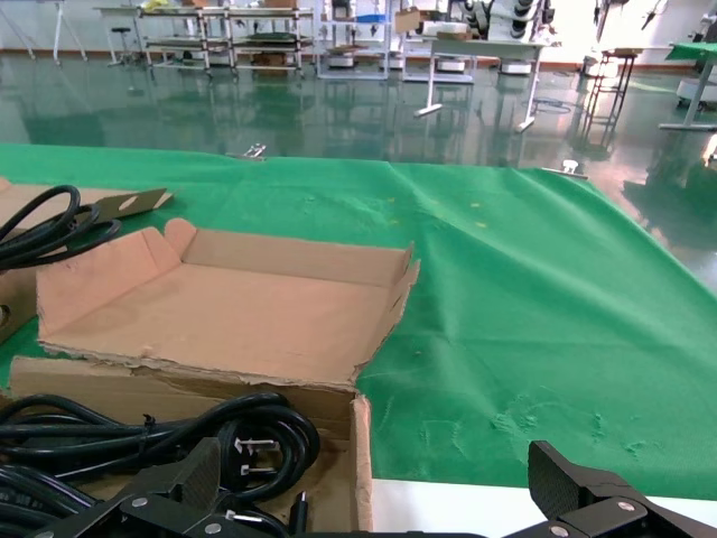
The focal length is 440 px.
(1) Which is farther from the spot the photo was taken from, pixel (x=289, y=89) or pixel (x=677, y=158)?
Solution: pixel (x=289, y=89)
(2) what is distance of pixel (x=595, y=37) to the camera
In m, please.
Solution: 3.96
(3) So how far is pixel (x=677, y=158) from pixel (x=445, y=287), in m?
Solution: 3.34
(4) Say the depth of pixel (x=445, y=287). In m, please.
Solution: 0.42
